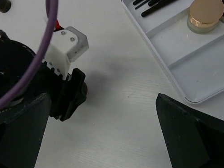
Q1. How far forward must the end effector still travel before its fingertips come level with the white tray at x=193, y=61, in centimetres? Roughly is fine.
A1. roughly 16 centimetres

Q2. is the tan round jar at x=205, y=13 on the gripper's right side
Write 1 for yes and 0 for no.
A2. 1

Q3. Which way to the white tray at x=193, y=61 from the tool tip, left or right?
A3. right

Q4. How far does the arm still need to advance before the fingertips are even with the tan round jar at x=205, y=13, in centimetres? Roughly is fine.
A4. roughly 20 centimetres

